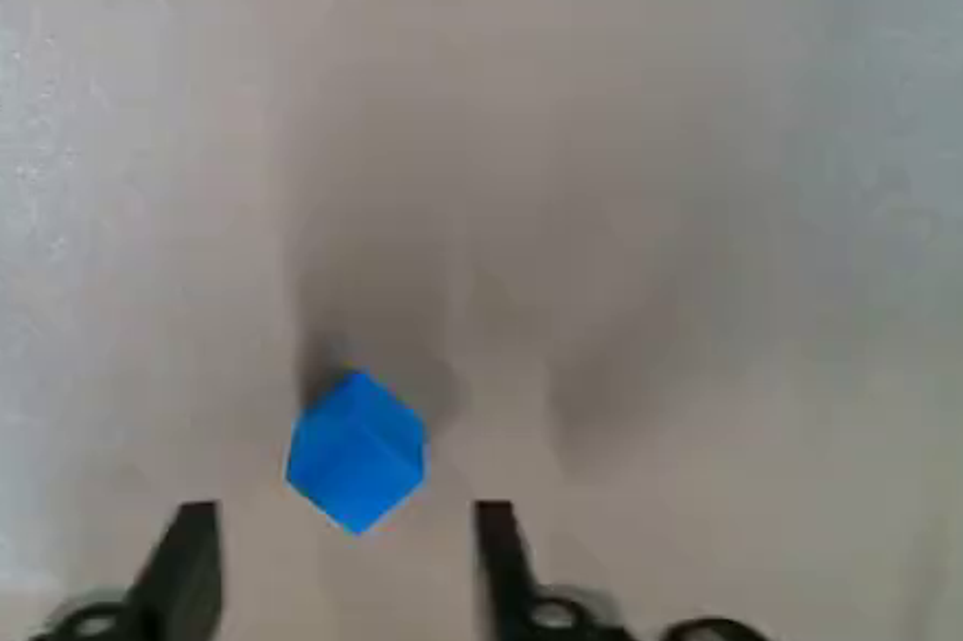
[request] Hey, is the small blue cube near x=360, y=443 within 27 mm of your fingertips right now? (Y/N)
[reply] Y
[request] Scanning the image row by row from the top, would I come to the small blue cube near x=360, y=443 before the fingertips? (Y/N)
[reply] Y
